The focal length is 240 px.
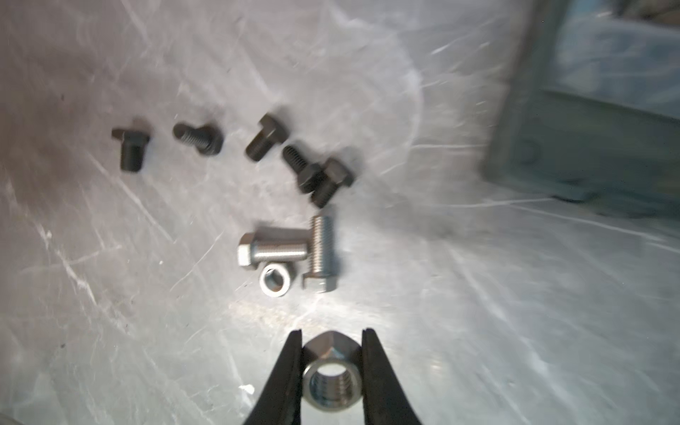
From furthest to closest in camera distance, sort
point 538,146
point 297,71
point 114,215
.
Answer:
point 114,215, point 297,71, point 538,146

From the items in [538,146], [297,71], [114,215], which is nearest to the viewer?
[538,146]

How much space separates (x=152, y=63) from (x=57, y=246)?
0.646 feet

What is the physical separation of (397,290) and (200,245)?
0.544ft

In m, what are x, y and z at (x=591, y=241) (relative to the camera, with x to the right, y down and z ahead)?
(0.163, 0.021, 0.150)

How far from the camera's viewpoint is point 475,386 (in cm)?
16.5

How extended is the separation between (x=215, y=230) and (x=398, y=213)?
0.15 metres

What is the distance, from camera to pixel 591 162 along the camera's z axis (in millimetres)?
147

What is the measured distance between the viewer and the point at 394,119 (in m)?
0.17

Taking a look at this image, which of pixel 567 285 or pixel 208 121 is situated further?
pixel 208 121

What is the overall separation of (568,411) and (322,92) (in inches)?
10.35

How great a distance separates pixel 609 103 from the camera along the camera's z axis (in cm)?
14.3

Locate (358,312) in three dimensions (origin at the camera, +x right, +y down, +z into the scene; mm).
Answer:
(20, 75, 180)

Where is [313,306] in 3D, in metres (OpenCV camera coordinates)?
(-0.015, 0.073, 0.187)

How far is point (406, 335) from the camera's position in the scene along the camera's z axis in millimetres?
173

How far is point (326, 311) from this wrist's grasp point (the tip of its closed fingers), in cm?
9.5

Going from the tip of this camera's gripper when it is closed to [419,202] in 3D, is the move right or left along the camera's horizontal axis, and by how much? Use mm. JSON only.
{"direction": "right", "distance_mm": 63}

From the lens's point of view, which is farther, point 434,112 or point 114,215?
point 114,215

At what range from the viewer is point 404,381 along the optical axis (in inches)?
6.86

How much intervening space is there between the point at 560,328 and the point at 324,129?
204 mm

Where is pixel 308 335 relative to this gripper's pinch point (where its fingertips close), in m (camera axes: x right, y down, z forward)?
(-0.018, 0.045, 0.094)

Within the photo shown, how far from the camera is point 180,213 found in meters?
0.21

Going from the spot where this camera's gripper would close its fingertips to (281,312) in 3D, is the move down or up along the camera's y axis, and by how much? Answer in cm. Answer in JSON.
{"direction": "down", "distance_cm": 2.9}

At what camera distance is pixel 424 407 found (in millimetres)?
172

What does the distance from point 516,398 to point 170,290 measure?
279 millimetres

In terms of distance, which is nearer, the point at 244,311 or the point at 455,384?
the point at 455,384

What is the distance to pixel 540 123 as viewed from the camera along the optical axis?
5.97 inches
